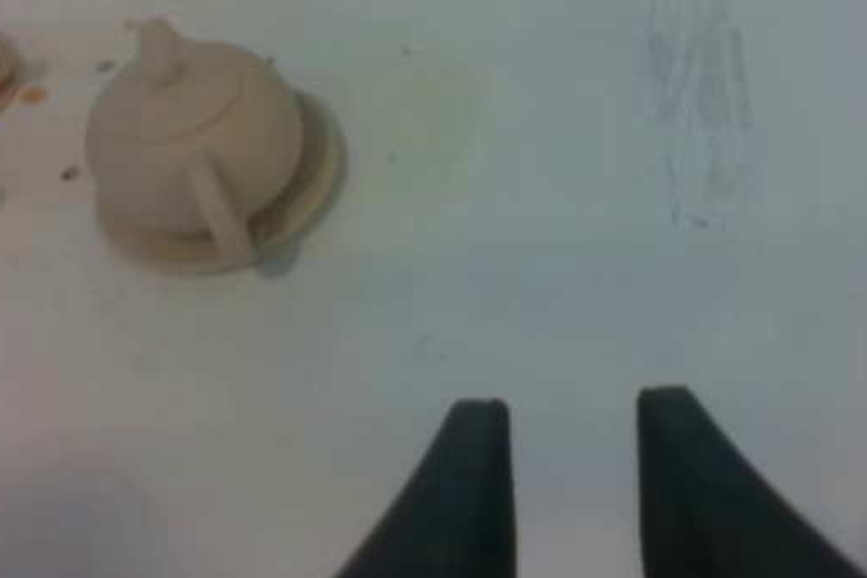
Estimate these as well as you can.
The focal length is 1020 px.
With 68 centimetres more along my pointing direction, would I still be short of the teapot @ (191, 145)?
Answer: no
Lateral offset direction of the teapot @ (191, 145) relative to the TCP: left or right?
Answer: left
